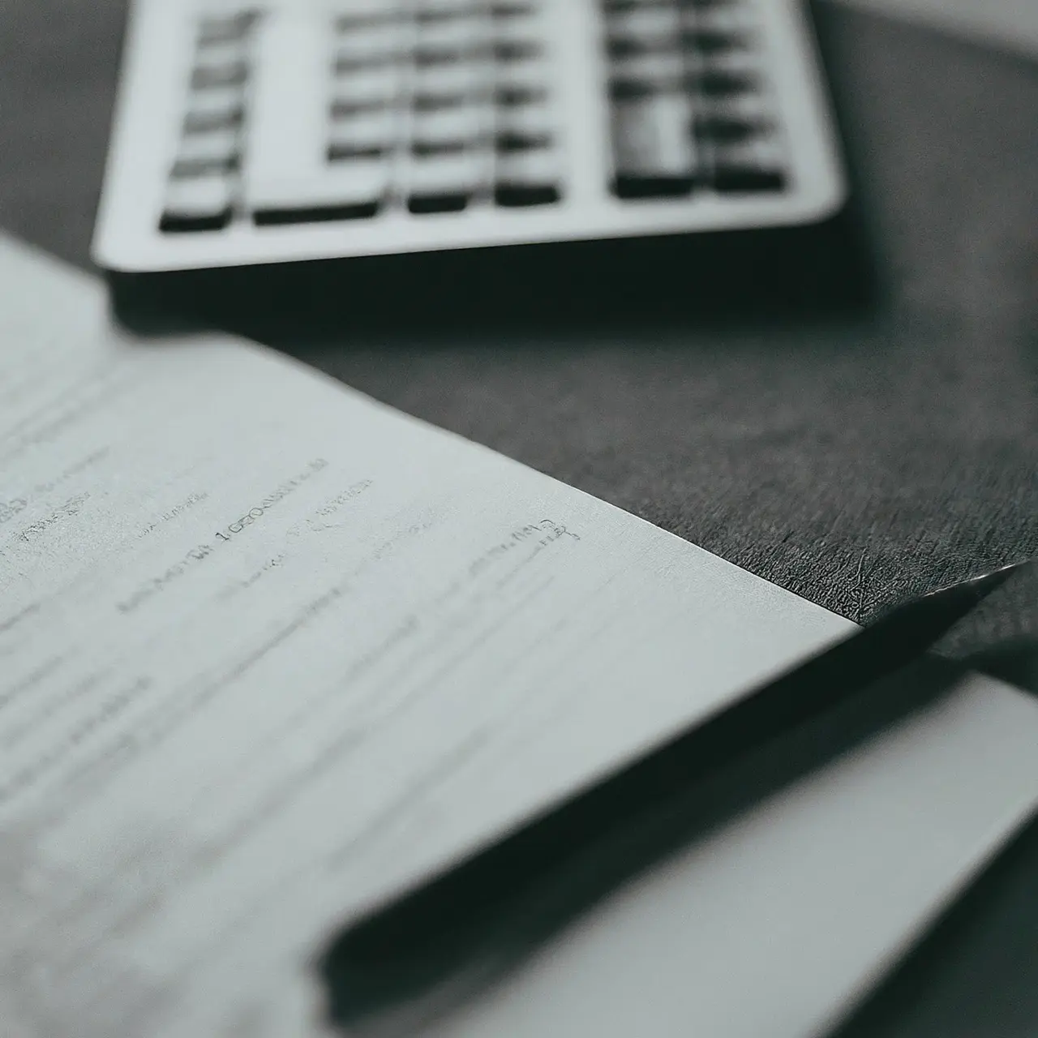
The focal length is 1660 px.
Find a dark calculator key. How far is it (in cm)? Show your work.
Location: (315, 214)
Edge pixels: (252, 219), (378, 208)
Apparent span = √((378 - 252)² + (219 - 208)²) = 126 px
Physical span ≈ 2.3 cm
Depth = focal length · physical span / apparent span = 1660 · 2.3 / 126 = 30.3 cm
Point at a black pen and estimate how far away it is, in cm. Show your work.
Location: (612, 807)
Edge pixels: (337, 983), (1022, 563)
Apparent span = √((1022 - 337)² + (983 - 563)²) = 804 px
Physical span ≈ 10.8 cm
Depth = focal length · physical span / apparent span = 1660 · 10.8 / 804 = 22.3 cm
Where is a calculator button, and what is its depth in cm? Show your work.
Location: (322, 195)
Edge pixels: (251, 207), (388, 182)
Apparent span = √((388 - 251)² + (207 - 182)²) = 139 px
Physical span ≈ 2.5 cm
Depth = focal length · physical span / apparent span = 1660 · 2.5 / 139 = 29.9 cm
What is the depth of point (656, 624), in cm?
24.8
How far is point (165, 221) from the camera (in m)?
0.303
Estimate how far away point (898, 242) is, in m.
0.324
